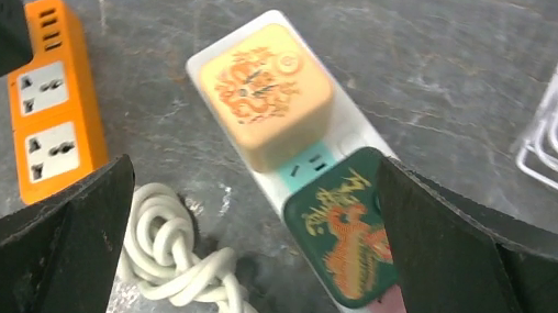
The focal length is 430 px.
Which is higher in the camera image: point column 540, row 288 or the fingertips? the fingertips
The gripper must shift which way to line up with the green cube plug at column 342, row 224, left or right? right
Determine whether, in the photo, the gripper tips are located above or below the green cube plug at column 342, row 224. above
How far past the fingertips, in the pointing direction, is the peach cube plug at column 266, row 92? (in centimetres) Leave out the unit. 6.6
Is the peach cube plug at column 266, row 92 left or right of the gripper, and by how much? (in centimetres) 0.5 right
